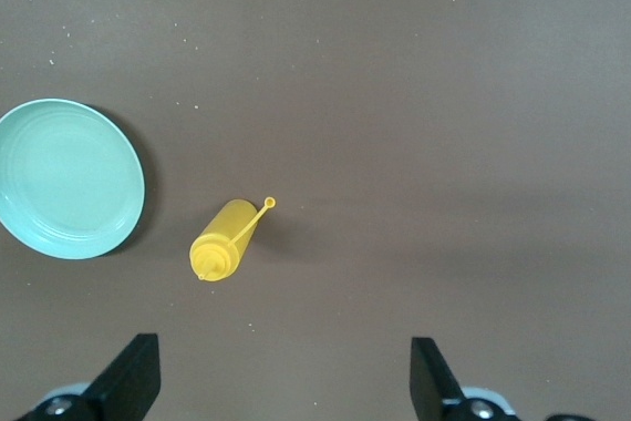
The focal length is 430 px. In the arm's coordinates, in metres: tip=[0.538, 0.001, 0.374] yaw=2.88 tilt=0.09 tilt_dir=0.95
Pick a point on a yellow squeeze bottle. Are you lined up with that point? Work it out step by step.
Yellow squeeze bottle: at (217, 252)
Where the gripper would land: (314, 178)
Offset right in the image ≈ -0.086 m
Offset up in the image ≈ -0.042 m
Image right, in the arm's axes = (cos(yaw), sin(yaw)) = (cos(2.88), sin(2.88)) = (-0.966, 0.259)
Image up, in the arm's axes = (-sin(yaw), cos(yaw)) = (-0.259, -0.966)
Move = offset right × image right + offset up × image up = -0.086 × (-0.966, 0.259) + (-0.042) × (-0.259, -0.966) = (0.094, 0.018) m
New position = tip + move = (0.538, 0.001) + (0.094, 0.018) = (0.632, 0.019) m
Distance to move = √(0.094² + 0.018²) = 0.096 m
Lined up (within 0.02 m)? 0.096 ≥ 0.02, so no
